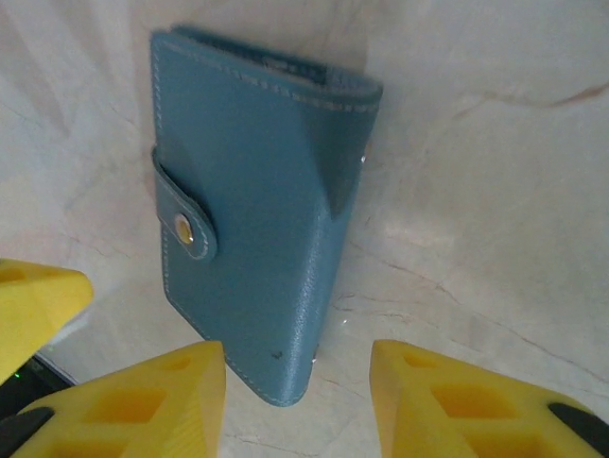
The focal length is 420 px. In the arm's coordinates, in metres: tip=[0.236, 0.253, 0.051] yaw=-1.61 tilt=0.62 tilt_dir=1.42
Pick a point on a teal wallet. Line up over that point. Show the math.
Teal wallet: at (263, 131)
Going straight down, the gripper lands at: (375, 279)
Gap right in the image ~ -0.020 m
Gap up in the image ~ 0.046 m
Image right, in the arm's axes = (cos(yaw), sin(yaw)) = (cos(-1.61), sin(-1.61)) = (-0.039, -0.999)
Image up, in the arm's axes = (-sin(yaw), cos(yaw)) = (0.999, -0.039)
Move = gap right * image right + gap up * image up = -0.020 * (-0.039, -0.999) + 0.046 * (0.999, -0.039) = (0.047, 0.018) m
Target = tip + move = (0.236, 0.253) + (0.047, 0.018) = (0.283, 0.271) m
Length of the move = sqrt(0.047**2 + 0.018**2) = 0.050 m
Lined up already (within 0.02 m)? 0.050 >= 0.02, so no
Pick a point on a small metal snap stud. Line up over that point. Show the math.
Small metal snap stud: at (183, 229)
Going straight down, the gripper lands at: (375, 279)
Gap right in the image ~ -0.052 m
Gap up in the image ~ 0.013 m
Image right, in the arm's axes = (cos(yaw), sin(yaw)) = (cos(-1.61), sin(-1.61)) = (-0.039, -0.999)
Image up, in the arm's axes = (-sin(yaw), cos(yaw)) = (0.999, -0.039)
Move = gap right * image right + gap up * image up = -0.052 * (-0.039, -0.999) + 0.013 * (0.999, -0.039) = (0.015, 0.051) m
Target = tip + move = (0.236, 0.253) + (0.015, 0.051) = (0.251, 0.304) m
Length of the move = sqrt(0.015**2 + 0.051**2) = 0.053 m
Lined up already (within 0.02 m)? 0.053 >= 0.02, so no
